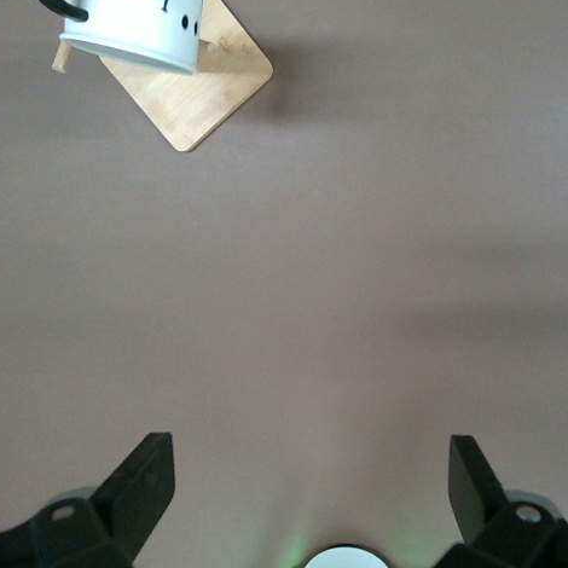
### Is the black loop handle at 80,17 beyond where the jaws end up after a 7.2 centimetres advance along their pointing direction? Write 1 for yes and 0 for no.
1

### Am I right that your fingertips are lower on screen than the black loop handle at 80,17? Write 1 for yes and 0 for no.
1

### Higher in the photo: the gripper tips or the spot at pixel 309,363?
the spot at pixel 309,363

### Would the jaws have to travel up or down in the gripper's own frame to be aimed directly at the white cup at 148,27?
up

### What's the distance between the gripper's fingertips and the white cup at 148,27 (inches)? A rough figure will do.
12 inches

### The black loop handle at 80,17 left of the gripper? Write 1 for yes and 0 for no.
1

